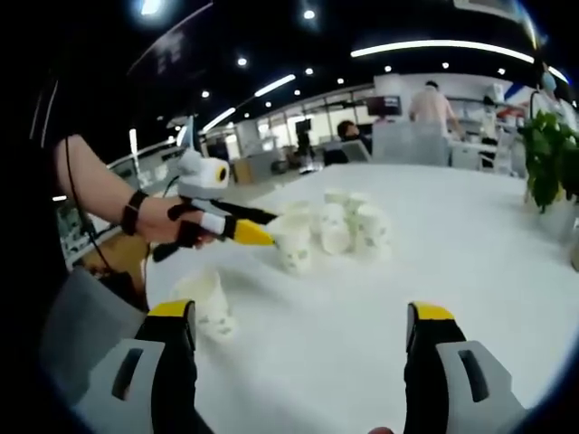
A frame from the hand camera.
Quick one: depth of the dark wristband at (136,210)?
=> 8.0in
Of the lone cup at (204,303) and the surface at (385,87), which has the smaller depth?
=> the lone cup at (204,303)
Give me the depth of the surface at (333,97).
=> 187.7in
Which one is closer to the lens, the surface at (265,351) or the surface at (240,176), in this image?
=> the surface at (265,351)
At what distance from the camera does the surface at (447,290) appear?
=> 7.7in
